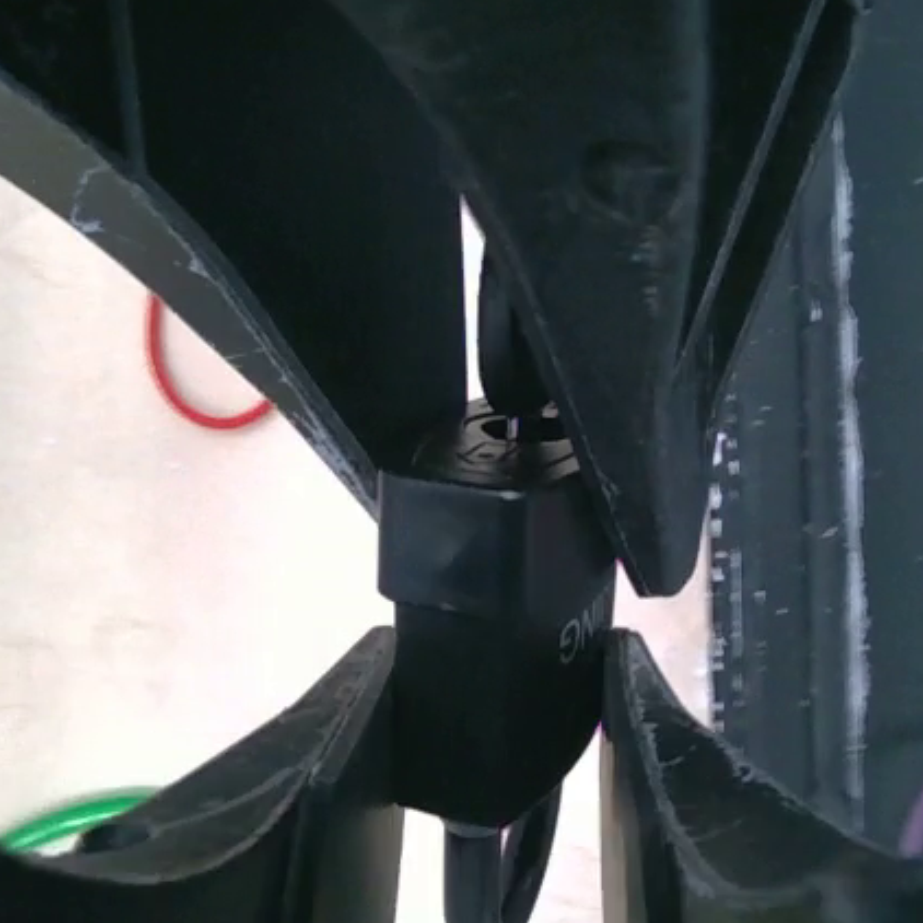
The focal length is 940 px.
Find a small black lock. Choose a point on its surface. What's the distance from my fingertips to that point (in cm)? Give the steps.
Where the fingertips would meet: pixel (504, 650), depth: about 14.8 cm
Small black lock: pixel (497, 565), depth: about 11.3 cm
Forward = object depth - fingertip depth = 11.3 - 14.8 = -3.5 cm
Right of the fingertips: about 0.1 cm
Down from the fingertips: about -1.6 cm
Total distance = sqrt(forward^2 + right^2 + down^2) = sqrt((-3.5)^2 + 0.1^2 + (-1.6)^2) = 3.8 cm
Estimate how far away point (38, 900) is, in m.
0.032
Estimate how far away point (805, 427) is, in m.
0.423
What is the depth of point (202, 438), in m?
0.421
